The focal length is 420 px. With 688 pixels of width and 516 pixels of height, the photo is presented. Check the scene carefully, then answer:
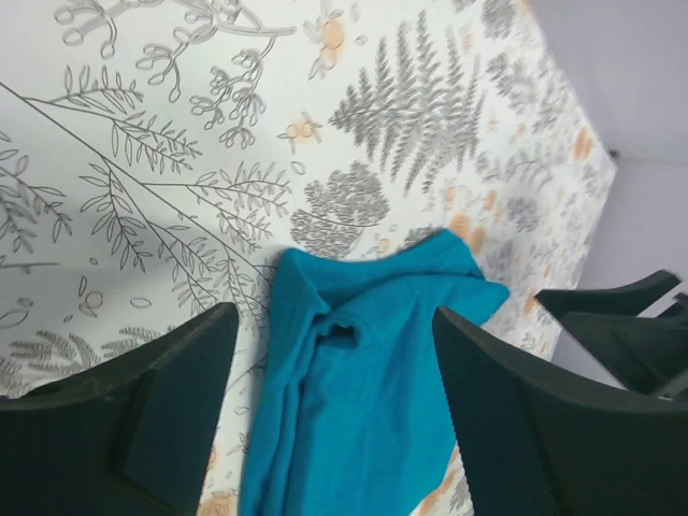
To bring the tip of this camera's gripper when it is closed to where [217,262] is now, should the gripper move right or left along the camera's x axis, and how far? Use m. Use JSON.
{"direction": "left", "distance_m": 0.048}

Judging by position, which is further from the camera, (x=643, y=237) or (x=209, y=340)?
(x=643, y=237)

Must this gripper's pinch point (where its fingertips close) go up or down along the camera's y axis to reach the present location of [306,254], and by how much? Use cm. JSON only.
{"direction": "up", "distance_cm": 2.2}

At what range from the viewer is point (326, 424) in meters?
0.23

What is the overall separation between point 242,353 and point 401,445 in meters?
0.15

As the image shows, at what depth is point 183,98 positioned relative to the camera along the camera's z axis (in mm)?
147

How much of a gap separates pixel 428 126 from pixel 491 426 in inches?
8.27

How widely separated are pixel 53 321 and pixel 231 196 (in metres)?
0.08

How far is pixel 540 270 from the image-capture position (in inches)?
20.82

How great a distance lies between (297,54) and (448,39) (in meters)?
0.12

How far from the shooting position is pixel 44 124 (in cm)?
12.1

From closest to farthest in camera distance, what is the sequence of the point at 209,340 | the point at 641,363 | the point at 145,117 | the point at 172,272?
the point at 209,340
the point at 145,117
the point at 172,272
the point at 641,363

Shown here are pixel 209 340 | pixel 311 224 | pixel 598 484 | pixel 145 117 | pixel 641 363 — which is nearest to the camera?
pixel 598 484

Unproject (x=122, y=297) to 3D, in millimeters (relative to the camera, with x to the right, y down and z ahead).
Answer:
(-77, 13, 152)

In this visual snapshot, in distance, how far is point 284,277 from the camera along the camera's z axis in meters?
0.20

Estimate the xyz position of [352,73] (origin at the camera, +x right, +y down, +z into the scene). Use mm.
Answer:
(8, -91, 203)

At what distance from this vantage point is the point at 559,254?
0.58 meters

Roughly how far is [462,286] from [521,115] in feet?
0.55

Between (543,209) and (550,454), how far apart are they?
1.515ft

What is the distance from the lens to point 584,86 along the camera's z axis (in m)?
0.44

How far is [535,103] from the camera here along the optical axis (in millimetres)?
373

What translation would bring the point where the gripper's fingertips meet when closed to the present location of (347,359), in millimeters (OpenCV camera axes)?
(8, 36, 82)

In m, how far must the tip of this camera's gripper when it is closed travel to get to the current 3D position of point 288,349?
0.06

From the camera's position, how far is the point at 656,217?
0.68 m

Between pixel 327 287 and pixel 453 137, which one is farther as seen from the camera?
pixel 453 137

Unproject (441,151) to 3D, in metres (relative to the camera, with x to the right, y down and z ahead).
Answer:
(0.070, -0.074, 0.281)
